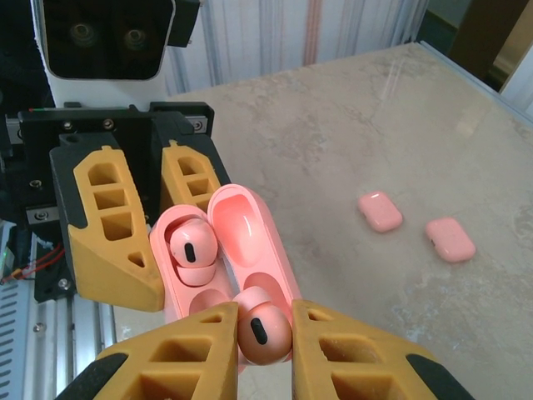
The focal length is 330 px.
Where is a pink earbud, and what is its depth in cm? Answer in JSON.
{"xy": [263, 327], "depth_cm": 8.6}
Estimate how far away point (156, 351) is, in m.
0.067
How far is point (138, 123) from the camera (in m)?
0.156
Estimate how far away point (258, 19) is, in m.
0.653
